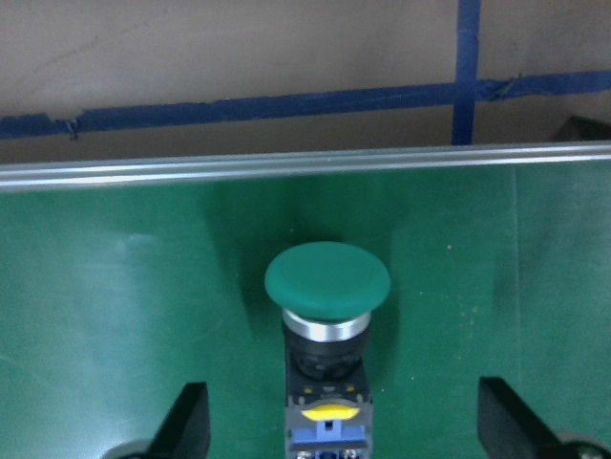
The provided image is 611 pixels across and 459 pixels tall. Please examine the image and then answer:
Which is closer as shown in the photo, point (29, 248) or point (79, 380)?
point (29, 248)

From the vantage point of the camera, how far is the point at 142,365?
0.169m

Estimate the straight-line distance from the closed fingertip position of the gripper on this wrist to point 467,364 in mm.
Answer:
56

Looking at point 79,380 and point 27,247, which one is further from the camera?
point 79,380

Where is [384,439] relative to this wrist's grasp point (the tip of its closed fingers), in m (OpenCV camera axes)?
(0.021, 0.033, 0.031)

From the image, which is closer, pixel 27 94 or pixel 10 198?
pixel 10 198

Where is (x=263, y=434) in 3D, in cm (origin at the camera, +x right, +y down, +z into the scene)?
(-1.8, 8.6, 18.6)

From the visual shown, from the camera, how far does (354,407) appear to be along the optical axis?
14.7cm

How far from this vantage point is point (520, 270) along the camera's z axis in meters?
0.162

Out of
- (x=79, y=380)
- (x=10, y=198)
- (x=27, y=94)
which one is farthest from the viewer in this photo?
(x=27, y=94)

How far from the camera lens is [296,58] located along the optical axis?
0.638 feet

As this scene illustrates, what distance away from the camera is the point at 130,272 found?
0.153 meters

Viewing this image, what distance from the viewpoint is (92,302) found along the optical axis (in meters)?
0.157

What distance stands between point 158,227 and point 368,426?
0.098 meters

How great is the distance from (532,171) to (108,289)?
0.490 feet

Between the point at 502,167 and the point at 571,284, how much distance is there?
0.188ft

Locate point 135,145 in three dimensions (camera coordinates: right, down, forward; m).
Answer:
(-0.080, -0.039, 0.205)

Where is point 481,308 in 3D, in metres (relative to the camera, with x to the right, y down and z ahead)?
(0.066, 0.030, 0.168)

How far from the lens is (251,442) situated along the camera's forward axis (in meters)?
0.187

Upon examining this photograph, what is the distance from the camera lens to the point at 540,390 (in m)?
0.186

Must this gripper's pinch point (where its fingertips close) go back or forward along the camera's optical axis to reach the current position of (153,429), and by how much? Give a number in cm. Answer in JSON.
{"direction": "forward", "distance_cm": 2.1}

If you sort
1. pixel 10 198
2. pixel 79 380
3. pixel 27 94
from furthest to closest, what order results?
pixel 27 94, pixel 79 380, pixel 10 198

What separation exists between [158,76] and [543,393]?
0.701ft

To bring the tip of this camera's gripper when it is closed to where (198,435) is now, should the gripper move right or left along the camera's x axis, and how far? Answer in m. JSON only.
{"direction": "left", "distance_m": 0.044}

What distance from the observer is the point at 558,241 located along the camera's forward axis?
15.8 centimetres

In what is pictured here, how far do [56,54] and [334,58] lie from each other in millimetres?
119

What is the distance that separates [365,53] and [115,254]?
13.3cm
